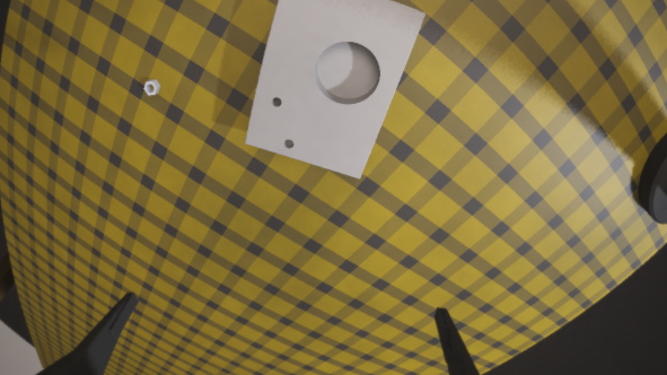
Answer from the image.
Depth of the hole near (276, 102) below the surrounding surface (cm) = 0.7
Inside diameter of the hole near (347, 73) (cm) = 3.5
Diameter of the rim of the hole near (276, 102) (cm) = 0.6
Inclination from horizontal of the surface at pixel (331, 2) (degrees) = 0
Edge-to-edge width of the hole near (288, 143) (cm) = 0.6
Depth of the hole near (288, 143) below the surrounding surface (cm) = 0.5
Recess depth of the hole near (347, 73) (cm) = 1.1
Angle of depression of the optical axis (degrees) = 58
